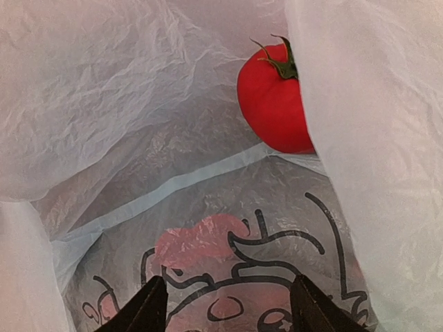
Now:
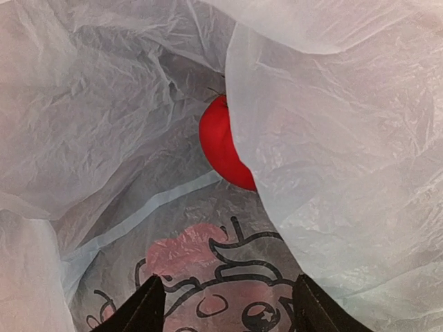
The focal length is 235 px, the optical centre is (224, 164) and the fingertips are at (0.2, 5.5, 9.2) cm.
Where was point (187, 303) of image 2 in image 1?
[198, 303]
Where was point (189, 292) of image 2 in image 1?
[200, 290]
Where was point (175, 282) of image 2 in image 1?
[186, 278]
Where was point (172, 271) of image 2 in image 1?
[183, 265]
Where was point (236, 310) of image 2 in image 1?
[252, 316]
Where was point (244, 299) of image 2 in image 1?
[262, 304]
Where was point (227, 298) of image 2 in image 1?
[243, 301]
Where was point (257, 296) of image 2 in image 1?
[277, 302]
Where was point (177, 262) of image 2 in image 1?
[190, 255]
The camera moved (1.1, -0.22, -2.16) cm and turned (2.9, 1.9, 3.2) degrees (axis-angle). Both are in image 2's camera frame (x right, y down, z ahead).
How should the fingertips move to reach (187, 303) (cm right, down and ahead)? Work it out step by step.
Match in image 1: (198, 303)
Lens distortion: noticeable, but triangulation still works here
With the camera's turn undone = (198, 303) rotated by (-2.9, -1.9, -3.2) degrees = (198, 322)
Parallax in y = 322 - 303 = 19 px
Pixels from centre = 322 - 164 = 158 px
Depth = (focal length * move down - pixels from centre * move ahead) / parallax = (235 * (-0.22) - 158 * (-2.16)) / 19 = (-51.7 - (-341.28)) / 19 = 289.58 / 19 = 15.2 cm
Right of the camera ≈ -2.7 cm
Down from the camera ≈ 10.3 cm
From the fingertips = (right, down, depth) - fingertips = (-2.7, 10.3, 15.2) - (0.2, 5.5, 9.2) = (-2.9, 4.8, 6.0) cm
Between the fingers? no
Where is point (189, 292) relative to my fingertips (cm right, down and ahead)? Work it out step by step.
Match in image 1: (200, 290)
Lens distortion: too large to triangulate
Depth ≈ 15.4 cm
Right of the camera ≈ -2.6 cm
Down from the camera ≈ 9.4 cm
From the fingertips = (right, down, depth) - fingertips = (-2.6, 9.4, 15.4) - (0.2, 5.5, 9.2) = (-2.8, 3.9, 6.2) cm
Between the fingers? no
